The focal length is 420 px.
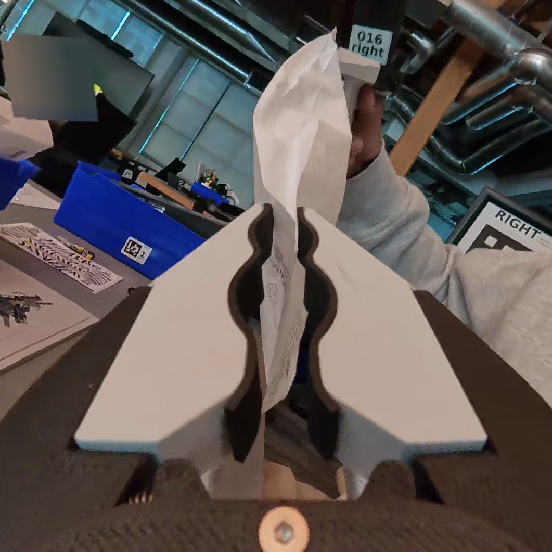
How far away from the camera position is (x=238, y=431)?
74 mm

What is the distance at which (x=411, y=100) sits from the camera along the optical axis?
13.644 feet

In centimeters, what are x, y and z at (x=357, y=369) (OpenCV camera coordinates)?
(1.5, 1.6, 7.7)

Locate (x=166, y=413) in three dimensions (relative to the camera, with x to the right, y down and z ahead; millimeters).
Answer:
(-17, 22, 70)

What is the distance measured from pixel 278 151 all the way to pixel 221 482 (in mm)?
255

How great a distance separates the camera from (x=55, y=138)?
2.37m

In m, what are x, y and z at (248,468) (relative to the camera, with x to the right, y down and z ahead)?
(-0.021, 0.152, 0.347)

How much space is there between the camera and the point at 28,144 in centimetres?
36.4

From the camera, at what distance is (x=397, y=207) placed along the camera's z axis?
1.444 feet

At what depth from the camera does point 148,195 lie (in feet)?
2.32

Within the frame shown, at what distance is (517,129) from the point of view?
10.710ft

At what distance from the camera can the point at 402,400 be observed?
0.07 m

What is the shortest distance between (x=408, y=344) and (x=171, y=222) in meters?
0.62

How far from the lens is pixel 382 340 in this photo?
8.2 centimetres
